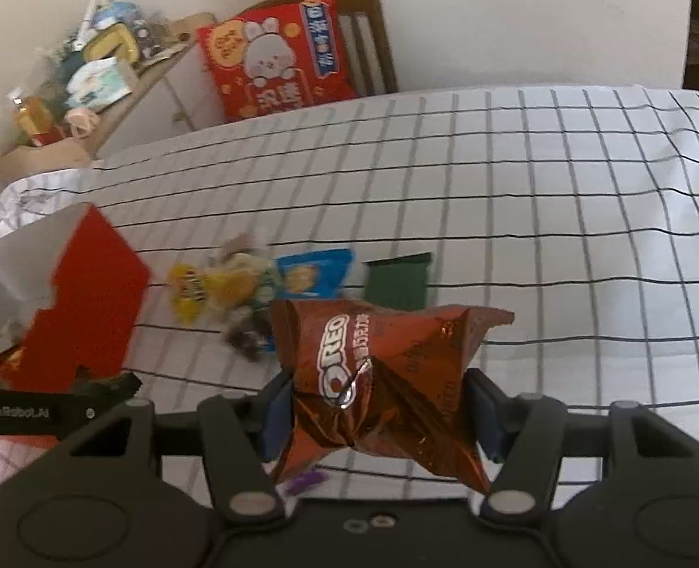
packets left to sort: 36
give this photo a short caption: gripper holding a brown oreo packet
Report the depth value at the red rabbit cushion near (276, 50). 0.920 m.
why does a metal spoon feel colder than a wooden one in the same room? metal conducts heat away from your hand faster than wood does.
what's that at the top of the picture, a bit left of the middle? it's a red package with a white cartoon rabbit on it.
From where the camera is, is the cluttered side shelf near (99, 56) the more distant one compared to the surface at (527, 515)? (Y/N) Y.
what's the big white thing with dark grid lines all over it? it's a checked cloth covering the table.
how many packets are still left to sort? 36 packets
